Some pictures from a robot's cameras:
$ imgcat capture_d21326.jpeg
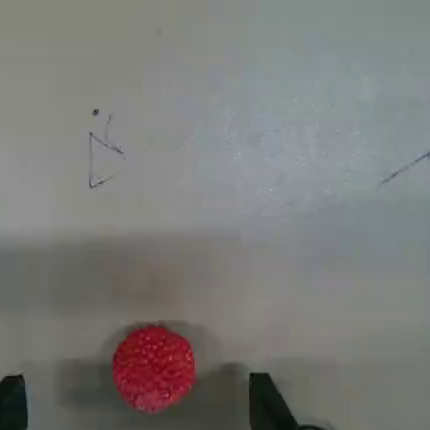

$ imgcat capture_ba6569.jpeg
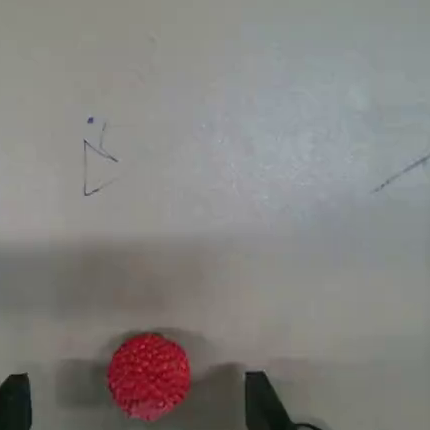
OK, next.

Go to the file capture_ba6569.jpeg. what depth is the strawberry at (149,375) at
Roughly 142 mm from the viewpoint.
